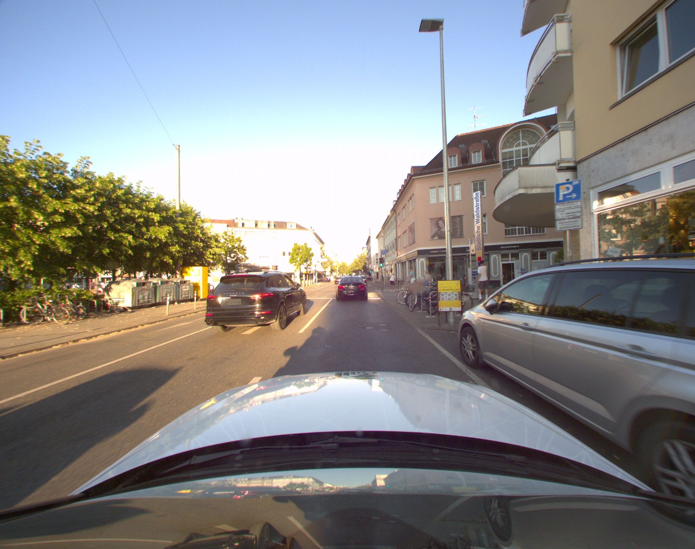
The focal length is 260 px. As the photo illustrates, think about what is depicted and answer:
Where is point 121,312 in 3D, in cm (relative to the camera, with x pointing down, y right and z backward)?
(194, -1139, -1280)

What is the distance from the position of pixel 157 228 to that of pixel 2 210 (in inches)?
235

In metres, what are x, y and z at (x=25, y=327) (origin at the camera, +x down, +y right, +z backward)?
(1.92, -11.70, -9.31)

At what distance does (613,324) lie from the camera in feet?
6.52

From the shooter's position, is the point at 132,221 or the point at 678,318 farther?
the point at 132,221

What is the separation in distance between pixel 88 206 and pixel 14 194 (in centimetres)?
209

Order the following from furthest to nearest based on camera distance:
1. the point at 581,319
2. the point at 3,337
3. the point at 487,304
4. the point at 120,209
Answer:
the point at 120,209
the point at 3,337
the point at 487,304
the point at 581,319

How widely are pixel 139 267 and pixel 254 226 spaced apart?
67.4m

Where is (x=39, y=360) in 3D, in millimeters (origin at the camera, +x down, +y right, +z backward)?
(1835, -6673, -5541)

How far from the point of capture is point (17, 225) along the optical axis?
391 inches

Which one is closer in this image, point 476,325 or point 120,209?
point 476,325

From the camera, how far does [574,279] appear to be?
2.42m

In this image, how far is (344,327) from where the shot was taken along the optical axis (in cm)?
750

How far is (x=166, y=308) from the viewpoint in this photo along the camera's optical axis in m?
14.7

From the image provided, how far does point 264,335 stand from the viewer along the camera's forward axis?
668 centimetres

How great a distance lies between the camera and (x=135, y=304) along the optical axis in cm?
1322

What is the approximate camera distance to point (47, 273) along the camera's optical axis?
10.4 meters

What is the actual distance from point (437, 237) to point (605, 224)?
61.2ft

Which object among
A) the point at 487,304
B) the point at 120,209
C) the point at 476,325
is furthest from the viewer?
the point at 120,209

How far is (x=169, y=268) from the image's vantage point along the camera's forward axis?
55.8ft

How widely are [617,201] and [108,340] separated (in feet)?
45.4

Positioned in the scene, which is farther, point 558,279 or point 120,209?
point 120,209

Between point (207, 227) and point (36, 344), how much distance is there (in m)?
14.2
